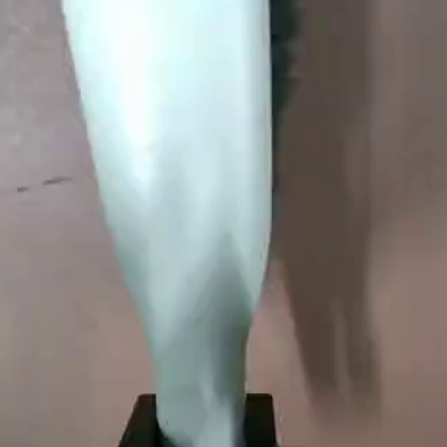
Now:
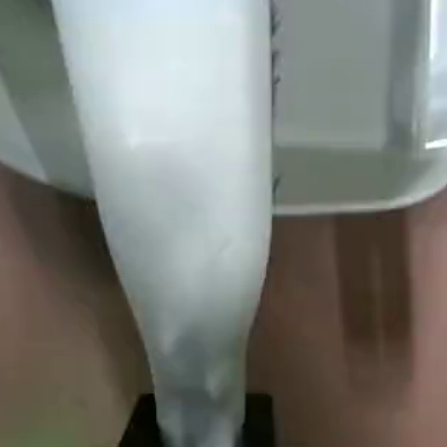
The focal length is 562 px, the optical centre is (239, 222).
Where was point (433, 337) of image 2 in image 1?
[10, 425]
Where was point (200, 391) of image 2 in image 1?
moved
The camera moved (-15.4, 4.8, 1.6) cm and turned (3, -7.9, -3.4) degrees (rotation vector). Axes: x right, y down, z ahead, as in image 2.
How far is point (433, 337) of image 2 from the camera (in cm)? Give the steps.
Same point in image 1: (10, 425)
Lens distortion: small
Corrected for the turn = (10, 425) rotated by (-3, 7.9, 3.4) degrees = (81, 437)
Disparity in x = 81 − 433 = -352 px
Pixels from centre = 81 − 239 = -158 px
Depth = (focal length × move right − pixels from centre × move ahead) / disparity = (562 × (-15.4) − (-158) × 1.6) / (-352) = (-8654.8 − (-252.8)) / (-352) = -8402 / (-352) = 23.9 cm
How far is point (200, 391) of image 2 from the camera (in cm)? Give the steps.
Same point in image 1: it moved, so can't triangulate
Depth by eye ≈ 11.8 cm
